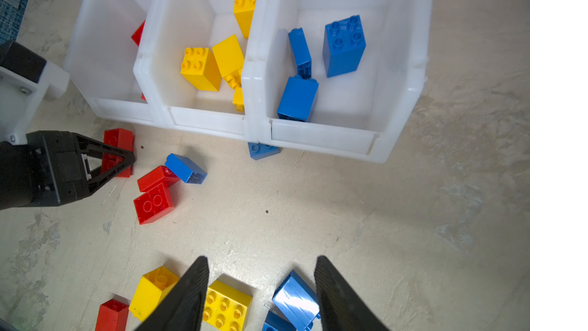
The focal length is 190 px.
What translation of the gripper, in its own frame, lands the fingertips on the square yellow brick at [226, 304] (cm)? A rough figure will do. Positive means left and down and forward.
(3, 12, 5)
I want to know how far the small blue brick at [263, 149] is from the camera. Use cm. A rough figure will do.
21
